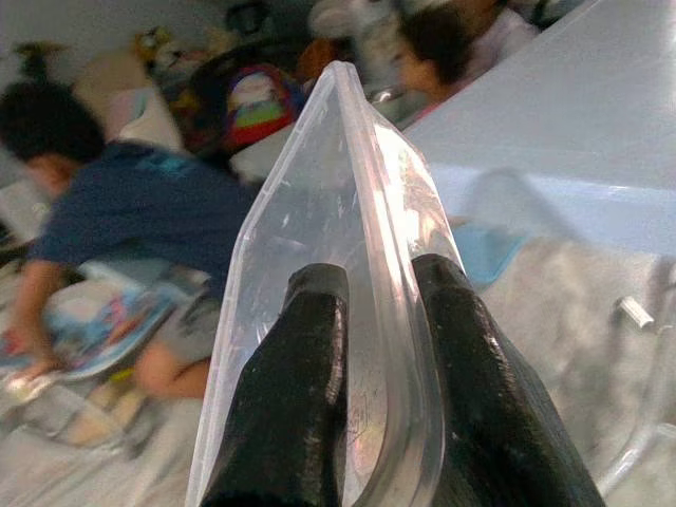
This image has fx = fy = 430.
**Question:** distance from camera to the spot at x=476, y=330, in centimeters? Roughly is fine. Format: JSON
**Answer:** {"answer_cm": 7}

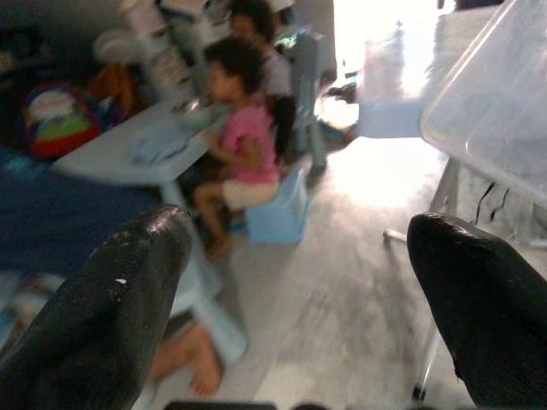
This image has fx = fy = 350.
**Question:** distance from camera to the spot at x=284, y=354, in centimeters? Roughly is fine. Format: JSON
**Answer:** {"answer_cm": 92}

